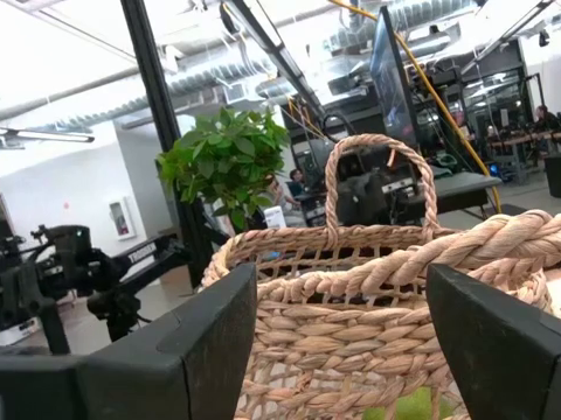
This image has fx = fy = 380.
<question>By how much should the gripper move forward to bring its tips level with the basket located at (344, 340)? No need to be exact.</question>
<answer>Roughly 3 inches.</answer>
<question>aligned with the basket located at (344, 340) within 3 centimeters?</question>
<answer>No.</answer>
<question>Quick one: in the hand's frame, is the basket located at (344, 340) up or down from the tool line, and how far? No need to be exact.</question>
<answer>Down by 3 inches.</answer>
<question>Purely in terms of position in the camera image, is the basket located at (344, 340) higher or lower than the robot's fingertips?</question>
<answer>Lower.</answer>
